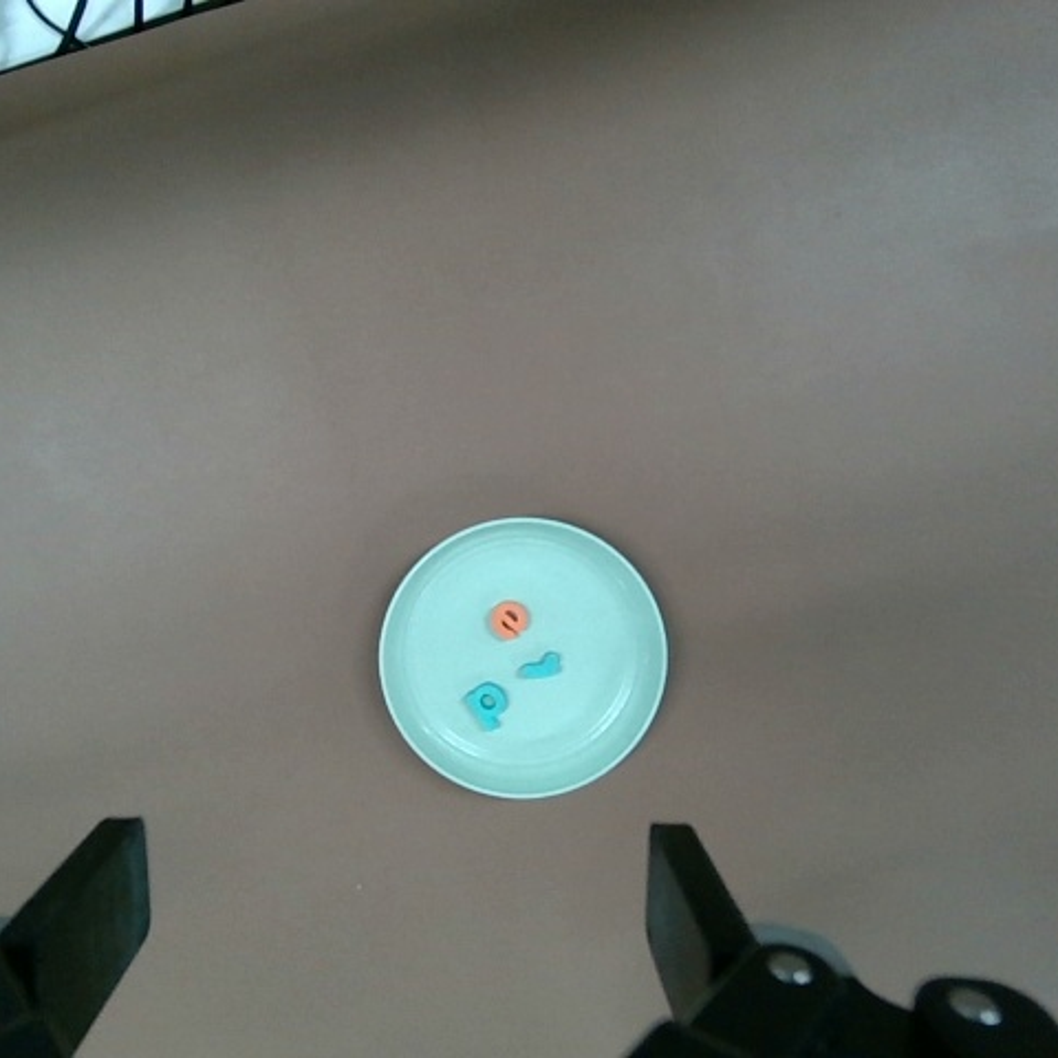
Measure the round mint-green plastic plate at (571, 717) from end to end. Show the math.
True span ≈ 19.8 cm
Endpoints: (380, 657), (666, 657)
Span in pixels = 666 - 380 = 286 px
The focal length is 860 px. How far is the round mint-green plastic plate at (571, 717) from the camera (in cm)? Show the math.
Distance from the camera = focal length · true span / span in pixels = 860 · 19.8 / 286 = 59.5 cm
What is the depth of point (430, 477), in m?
0.601
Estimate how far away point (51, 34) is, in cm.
57.6
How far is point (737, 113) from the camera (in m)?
0.573
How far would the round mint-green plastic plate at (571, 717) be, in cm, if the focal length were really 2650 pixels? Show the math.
Distance from the camera = focal length · true span / span in pixels = 2650 · 19.8 / 286 = 183.5 cm
